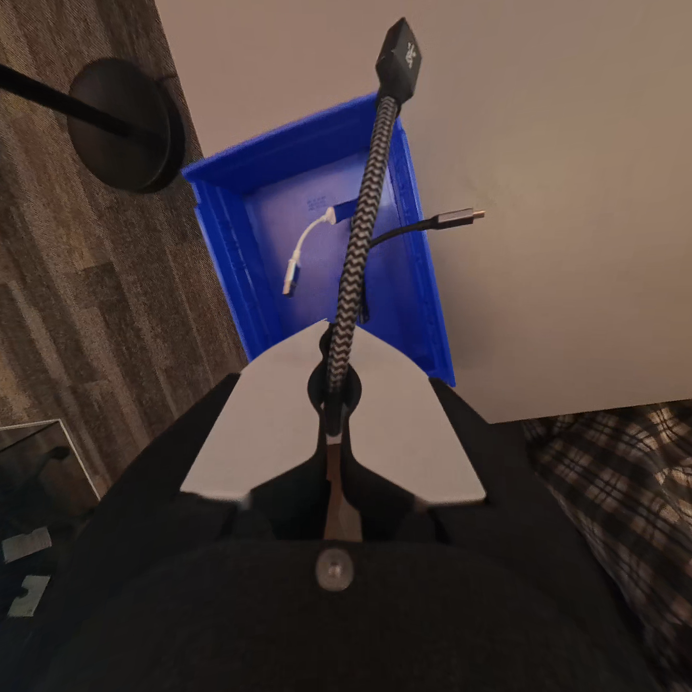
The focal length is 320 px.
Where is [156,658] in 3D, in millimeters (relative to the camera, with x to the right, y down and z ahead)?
(-24, 40, 40)

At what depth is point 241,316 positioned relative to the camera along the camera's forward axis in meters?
0.352

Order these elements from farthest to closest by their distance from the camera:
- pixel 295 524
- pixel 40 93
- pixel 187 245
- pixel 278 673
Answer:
pixel 187 245 → pixel 40 93 → pixel 295 524 → pixel 278 673

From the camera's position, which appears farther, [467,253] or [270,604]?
[467,253]

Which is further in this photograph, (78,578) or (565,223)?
(565,223)

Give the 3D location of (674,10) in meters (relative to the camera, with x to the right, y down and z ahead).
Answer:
(0.308, -0.315, 0.310)

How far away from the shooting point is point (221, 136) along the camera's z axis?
38.9 centimetres

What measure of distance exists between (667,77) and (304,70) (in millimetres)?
366

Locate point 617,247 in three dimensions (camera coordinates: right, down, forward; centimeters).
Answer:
(30.9, -11.3, 37.3)

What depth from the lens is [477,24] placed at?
33.0 cm

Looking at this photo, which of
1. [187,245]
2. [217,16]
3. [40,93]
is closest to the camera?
[217,16]

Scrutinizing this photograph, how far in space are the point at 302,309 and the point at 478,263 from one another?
23.0cm

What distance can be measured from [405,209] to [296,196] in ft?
0.470

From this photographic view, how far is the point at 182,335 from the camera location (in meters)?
1.324

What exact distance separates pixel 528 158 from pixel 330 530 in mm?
606

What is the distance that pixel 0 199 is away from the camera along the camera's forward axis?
125.2cm

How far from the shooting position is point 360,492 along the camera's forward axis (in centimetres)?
7.2

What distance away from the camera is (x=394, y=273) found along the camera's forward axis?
409 mm

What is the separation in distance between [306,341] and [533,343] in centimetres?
39.7

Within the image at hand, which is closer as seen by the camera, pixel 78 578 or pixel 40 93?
pixel 78 578

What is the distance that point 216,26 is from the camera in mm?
357

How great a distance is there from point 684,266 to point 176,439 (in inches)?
20.71

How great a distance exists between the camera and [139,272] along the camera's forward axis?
4.154ft
